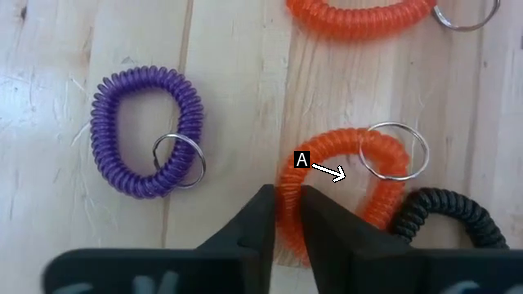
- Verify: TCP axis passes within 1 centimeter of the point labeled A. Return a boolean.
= False
